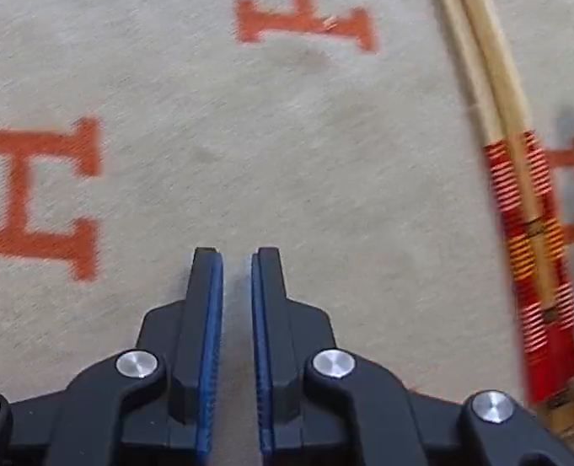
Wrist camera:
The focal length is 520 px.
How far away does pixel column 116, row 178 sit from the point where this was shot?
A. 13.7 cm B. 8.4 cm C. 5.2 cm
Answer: A
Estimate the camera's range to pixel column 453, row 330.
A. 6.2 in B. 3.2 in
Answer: A
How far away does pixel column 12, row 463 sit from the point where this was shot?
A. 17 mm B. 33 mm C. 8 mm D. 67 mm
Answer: D
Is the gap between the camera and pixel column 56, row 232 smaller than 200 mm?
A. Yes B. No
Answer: A
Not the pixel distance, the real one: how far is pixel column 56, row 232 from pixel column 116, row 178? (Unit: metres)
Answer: 0.023 m
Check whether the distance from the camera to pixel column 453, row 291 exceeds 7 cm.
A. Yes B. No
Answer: A
